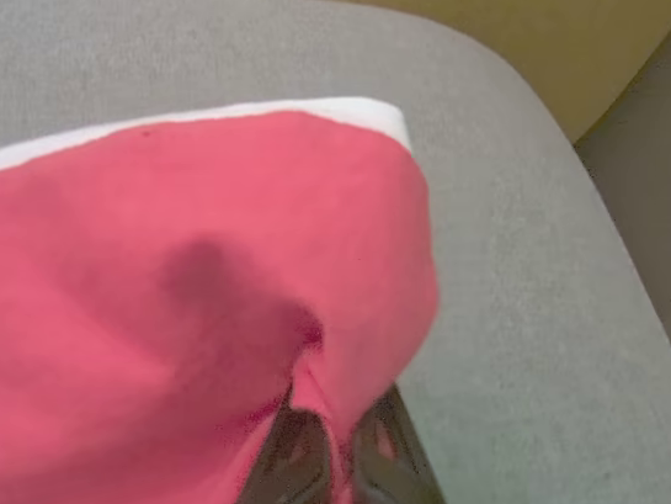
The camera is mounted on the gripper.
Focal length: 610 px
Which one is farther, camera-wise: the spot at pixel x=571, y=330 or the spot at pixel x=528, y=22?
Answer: The spot at pixel x=528, y=22.
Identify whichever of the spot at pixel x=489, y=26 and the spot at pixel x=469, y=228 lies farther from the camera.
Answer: The spot at pixel x=489, y=26.
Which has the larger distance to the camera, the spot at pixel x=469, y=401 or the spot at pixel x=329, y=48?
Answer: The spot at pixel x=329, y=48.
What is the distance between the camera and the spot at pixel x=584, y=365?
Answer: 22.4 cm.
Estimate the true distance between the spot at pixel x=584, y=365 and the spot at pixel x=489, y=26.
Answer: 30.6 cm.
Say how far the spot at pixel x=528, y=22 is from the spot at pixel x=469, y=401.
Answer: 35.1 cm.
